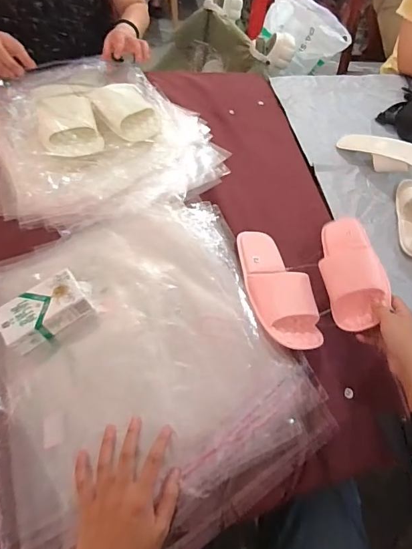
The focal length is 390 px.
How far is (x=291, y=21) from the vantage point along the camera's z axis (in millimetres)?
1119

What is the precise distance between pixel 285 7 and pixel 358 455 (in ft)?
4.061

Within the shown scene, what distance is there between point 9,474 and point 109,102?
2.067 ft

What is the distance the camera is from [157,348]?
23.62 inches

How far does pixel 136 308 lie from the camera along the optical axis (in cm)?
62.5

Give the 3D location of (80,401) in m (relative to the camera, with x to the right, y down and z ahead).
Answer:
(-0.152, 0.152, 0.574)

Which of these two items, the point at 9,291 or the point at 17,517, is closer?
the point at 17,517

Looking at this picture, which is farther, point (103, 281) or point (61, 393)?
point (103, 281)

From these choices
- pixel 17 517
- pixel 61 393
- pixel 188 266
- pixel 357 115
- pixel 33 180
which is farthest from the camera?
pixel 357 115

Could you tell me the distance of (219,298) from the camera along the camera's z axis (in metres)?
0.619

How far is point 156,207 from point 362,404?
0.463m

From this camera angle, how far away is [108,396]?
578 mm

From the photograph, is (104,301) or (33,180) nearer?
(104,301)

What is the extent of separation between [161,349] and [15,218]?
0.359 metres

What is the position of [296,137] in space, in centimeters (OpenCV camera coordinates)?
(21.8, -33.4, 87.2)

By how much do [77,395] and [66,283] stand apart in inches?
5.97

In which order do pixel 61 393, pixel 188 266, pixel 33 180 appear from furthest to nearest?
pixel 33 180 → pixel 188 266 → pixel 61 393

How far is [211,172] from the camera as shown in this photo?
2.599ft

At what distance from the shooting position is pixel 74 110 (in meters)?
0.796

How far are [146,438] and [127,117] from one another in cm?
60.1

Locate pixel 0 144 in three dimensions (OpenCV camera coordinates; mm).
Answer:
(-398, -266, 807)

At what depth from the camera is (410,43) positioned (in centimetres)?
97.3

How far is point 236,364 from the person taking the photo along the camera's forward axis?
1.905 ft
